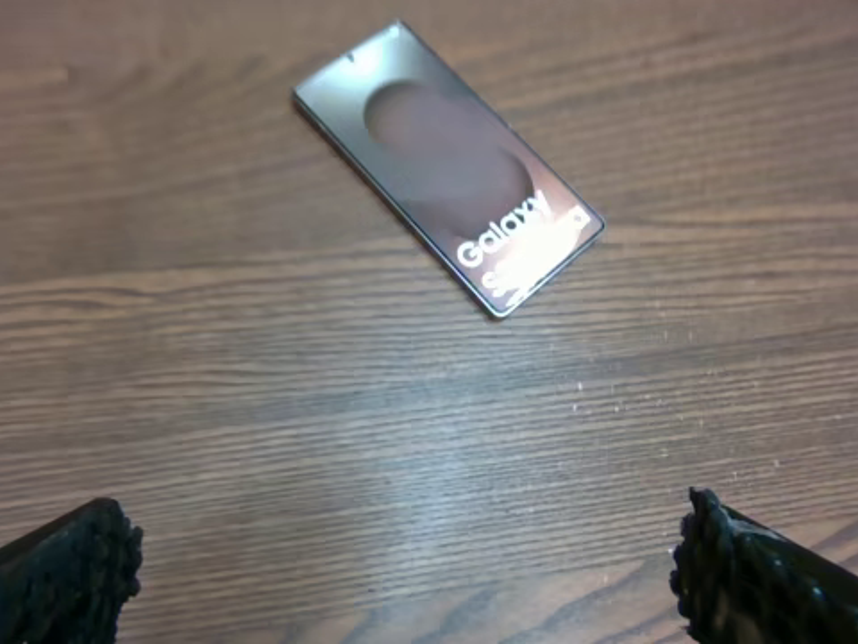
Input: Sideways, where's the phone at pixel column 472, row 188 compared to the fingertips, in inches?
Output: right by 1.2
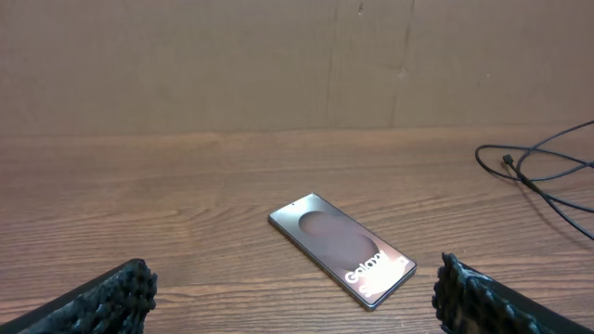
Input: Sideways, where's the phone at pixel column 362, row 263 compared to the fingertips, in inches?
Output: right by 2.7
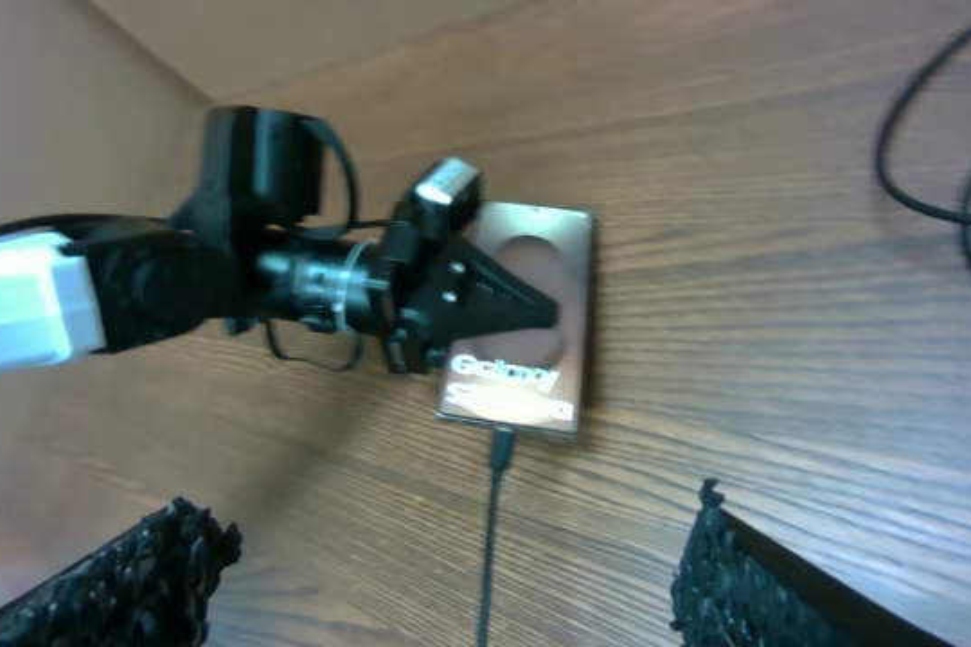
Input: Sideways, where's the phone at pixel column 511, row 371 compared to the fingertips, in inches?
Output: right by 1.2
